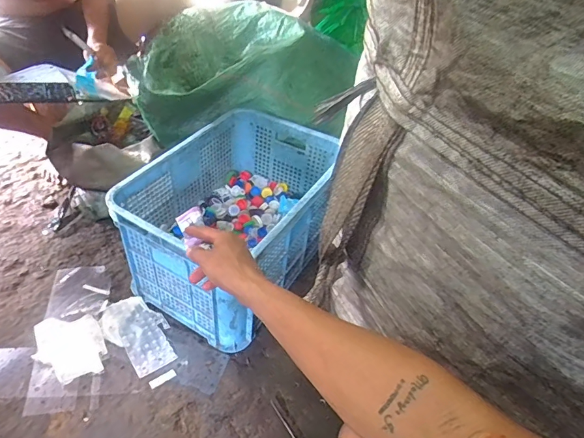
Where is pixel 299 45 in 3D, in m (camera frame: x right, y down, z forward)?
(0.016, -0.473, 1.142)

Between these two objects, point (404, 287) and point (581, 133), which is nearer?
point (581, 133)

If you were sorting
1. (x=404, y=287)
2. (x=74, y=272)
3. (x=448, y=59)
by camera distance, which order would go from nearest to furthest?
1. (x=448, y=59)
2. (x=404, y=287)
3. (x=74, y=272)

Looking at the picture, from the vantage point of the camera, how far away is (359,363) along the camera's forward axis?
0.407 meters

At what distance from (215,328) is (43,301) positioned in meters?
0.447

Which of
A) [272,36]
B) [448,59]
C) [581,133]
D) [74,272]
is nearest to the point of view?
[581,133]

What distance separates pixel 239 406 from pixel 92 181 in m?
0.748

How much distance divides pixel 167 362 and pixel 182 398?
9.2cm

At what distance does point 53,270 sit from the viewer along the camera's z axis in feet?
3.474

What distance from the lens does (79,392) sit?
2.758 feet

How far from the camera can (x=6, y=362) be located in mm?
853

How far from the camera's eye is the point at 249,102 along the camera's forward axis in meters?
1.109

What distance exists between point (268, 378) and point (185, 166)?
1.769ft

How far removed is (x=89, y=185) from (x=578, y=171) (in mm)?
1167

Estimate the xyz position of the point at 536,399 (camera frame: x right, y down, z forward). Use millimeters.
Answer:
(247, 185, 448)

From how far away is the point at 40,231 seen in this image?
1.143 m

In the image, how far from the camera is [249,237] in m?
1.081

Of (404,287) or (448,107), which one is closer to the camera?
(448,107)

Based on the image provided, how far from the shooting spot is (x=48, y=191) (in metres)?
1.265

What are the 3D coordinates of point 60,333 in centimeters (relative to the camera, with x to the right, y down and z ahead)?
(-53.1, 26.2, 91.8)

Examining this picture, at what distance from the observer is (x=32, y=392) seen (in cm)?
82.3

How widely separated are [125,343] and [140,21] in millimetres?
961

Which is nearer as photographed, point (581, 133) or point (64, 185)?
point (581, 133)
